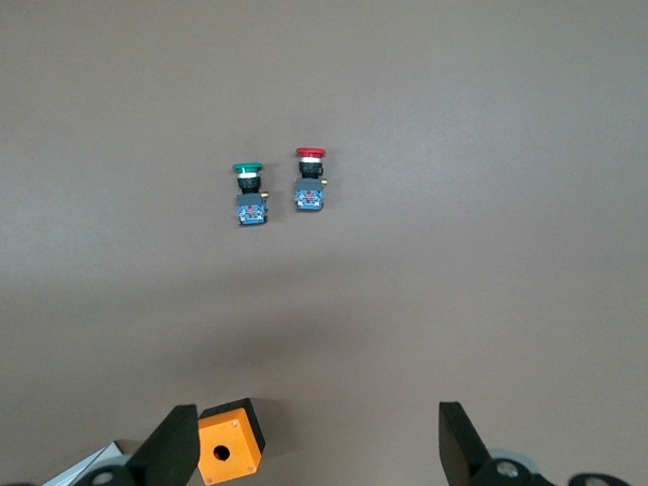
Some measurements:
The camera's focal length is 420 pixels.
Sideways, where's the green-capped button at (x=248, y=194) compared to the fingertips?
Answer: 110 mm to the left
Side offset from my fingertips to the red button at (x=310, y=177)?
Answer: 32 mm to the left
please estimate depth for the green-capped button at (x=248, y=194)
Answer: 528 mm
up or down in the cam view to aim at the green-capped button at (x=248, y=194)
Answer: up
The red button at (x=310, y=177): still ahead of the fingertips after they advance 900 mm in the direction they face? Yes or no?
Answer: no
